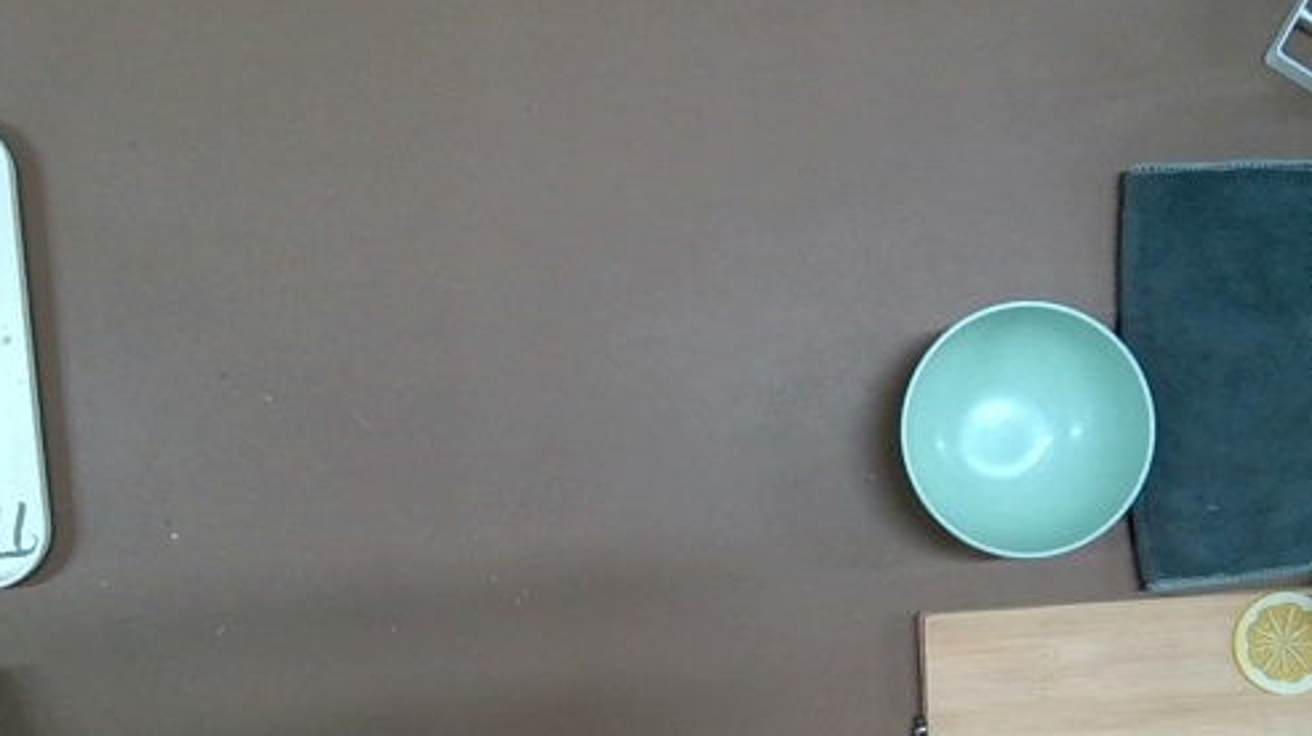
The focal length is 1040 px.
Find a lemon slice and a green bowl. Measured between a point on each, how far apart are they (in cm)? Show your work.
Lemon slice: at (1284, 636), depth ≈ 57.6 cm
Green bowl: at (1028, 417), depth ≈ 57.5 cm
Offset in the image plane ≈ 19.0 cm
Depth offset = 57.6 − 57.5 = 0.1 cm
Total distance = √(offset in the image plane² + depth offset²) = √(19.0² + 0.1²) = 19.0 cm
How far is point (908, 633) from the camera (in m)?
0.589
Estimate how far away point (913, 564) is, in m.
0.588
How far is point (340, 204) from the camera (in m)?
0.579
